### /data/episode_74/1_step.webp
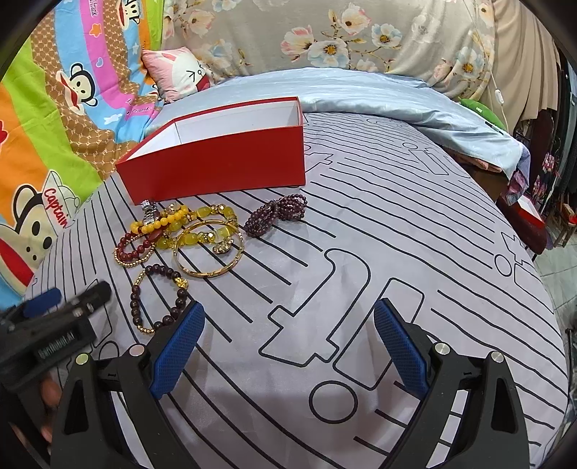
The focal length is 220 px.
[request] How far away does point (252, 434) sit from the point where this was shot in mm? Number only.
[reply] 84
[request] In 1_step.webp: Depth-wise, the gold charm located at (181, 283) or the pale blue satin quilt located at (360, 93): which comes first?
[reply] gold charm
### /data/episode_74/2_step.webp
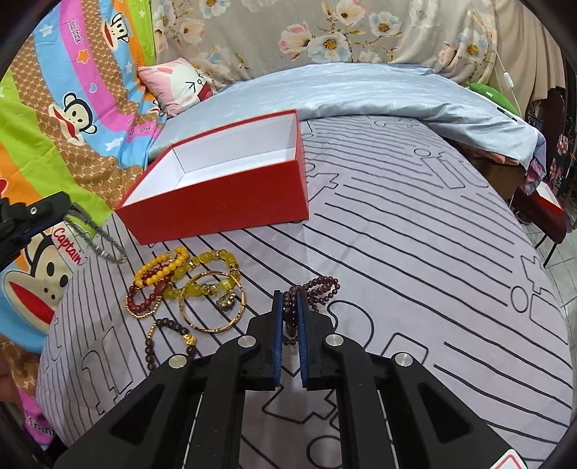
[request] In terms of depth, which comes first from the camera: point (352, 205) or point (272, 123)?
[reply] point (352, 205)
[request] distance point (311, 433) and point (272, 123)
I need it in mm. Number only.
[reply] 369
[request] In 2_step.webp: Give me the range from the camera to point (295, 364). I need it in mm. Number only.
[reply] 132
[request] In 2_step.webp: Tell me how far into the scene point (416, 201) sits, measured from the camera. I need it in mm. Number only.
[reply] 206
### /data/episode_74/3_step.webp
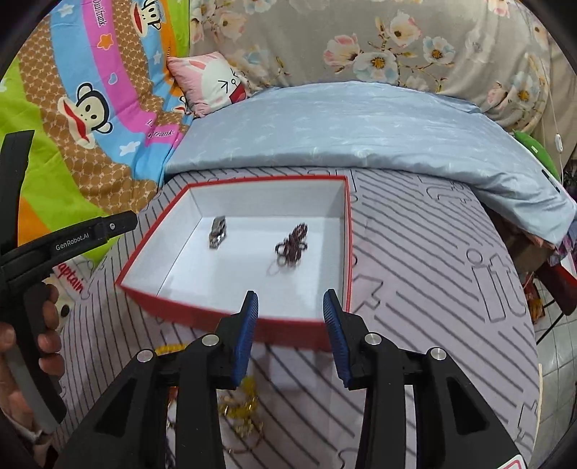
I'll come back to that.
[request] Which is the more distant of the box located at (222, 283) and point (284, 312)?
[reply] box located at (222, 283)
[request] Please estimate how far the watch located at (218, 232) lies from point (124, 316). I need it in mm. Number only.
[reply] 178
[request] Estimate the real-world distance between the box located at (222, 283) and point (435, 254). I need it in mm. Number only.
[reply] 257
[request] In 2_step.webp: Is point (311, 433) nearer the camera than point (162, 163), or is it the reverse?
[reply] point (311, 433)
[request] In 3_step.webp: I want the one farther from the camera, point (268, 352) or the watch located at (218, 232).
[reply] watch located at (218, 232)
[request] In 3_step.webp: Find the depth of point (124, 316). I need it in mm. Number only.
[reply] 224
